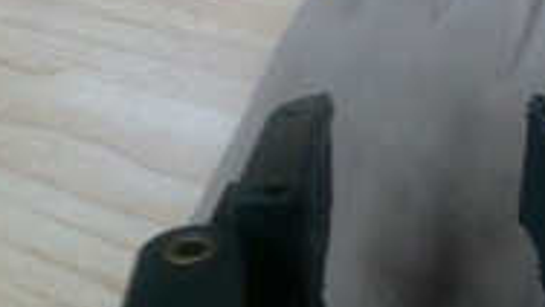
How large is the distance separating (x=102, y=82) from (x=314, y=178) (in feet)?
0.339

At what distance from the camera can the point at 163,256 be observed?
0.073 m

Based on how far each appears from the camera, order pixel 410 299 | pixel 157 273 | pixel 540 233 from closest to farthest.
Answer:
1. pixel 157 273
2. pixel 540 233
3. pixel 410 299

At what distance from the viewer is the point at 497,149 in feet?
0.438

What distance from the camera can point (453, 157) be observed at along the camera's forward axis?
135 mm

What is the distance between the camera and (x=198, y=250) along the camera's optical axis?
7.5cm

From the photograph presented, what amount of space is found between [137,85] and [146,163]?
0.023 m

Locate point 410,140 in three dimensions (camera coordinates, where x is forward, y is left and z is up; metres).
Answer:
(0.139, -0.031, 0.003)

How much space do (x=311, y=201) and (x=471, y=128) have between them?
0.072 m

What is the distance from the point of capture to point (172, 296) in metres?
0.066

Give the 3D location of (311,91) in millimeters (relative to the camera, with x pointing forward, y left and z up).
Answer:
(156, -10, 16)

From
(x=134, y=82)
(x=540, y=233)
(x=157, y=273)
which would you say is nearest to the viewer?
(x=157, y=273)

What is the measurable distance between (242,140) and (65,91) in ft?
0.169

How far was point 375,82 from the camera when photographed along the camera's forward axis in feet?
0.500

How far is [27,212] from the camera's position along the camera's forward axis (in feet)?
0.523

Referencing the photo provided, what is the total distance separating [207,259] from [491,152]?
0.083 meters

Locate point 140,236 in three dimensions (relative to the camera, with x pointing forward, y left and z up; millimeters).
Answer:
(151, 29, -19)

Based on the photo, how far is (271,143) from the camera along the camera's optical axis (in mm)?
89

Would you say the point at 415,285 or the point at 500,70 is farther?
the point at 500,70

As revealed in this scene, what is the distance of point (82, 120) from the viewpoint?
168 millimetres

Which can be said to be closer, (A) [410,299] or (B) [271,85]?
(A) [410,299]

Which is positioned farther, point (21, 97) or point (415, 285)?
point (21, 97)
